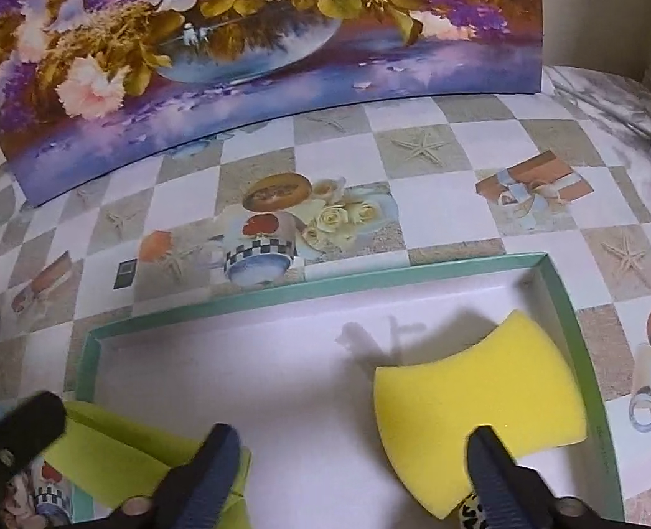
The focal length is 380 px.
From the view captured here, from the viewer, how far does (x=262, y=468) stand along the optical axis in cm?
18.2

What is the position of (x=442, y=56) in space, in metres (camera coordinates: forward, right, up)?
(0.311, 0.105, 0.201)

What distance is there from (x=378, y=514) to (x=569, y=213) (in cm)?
24.4

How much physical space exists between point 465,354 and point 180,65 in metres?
0.337

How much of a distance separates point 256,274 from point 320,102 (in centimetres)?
18.7

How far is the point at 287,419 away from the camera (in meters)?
0.195

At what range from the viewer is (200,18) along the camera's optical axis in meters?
0.279

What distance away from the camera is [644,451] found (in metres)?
0.146

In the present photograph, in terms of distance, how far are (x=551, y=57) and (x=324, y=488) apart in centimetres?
51.9

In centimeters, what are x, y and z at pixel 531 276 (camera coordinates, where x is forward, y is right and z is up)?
(20.4, 12.2, -0.4)

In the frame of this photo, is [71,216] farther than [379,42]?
Yes

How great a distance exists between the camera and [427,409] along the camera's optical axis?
0.159m

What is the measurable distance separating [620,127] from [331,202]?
0.317m

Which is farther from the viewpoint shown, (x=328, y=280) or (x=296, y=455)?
(x=328, y=280)

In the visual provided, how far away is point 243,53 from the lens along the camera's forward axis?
0.306m

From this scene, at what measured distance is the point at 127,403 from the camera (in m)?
0.214

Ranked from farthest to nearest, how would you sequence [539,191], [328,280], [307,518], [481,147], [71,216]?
[71,216]
[481,147]
[539,191]
[328,280]
[307,518]

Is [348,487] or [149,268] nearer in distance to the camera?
[348,487]

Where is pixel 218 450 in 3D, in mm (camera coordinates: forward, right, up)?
(87, -28, -47)

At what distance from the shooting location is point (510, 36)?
0.292 metres

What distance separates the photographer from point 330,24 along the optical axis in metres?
0.293

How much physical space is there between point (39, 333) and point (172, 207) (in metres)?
0.167

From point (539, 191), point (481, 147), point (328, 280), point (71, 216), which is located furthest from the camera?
point (71, 216)
